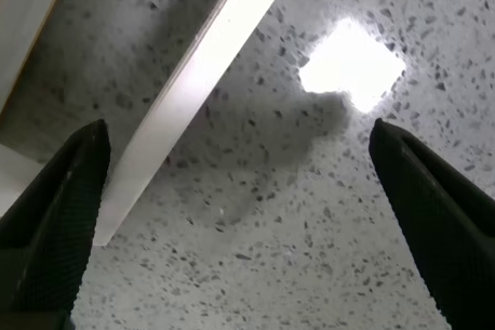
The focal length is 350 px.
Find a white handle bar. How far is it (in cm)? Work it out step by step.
Location: (197, 75)
Edges: (169, 80), (202, 103)
Apparent size = √((202 - 169)² + (103 - 80)²) = 40 px
True size ≈ 1.3 cm
Depth = focal length · true size / apparent size = 350 · 1.3 / 40 = 11.4 cm
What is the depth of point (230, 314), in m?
0.180
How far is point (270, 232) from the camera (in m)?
0.162
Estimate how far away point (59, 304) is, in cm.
8.0
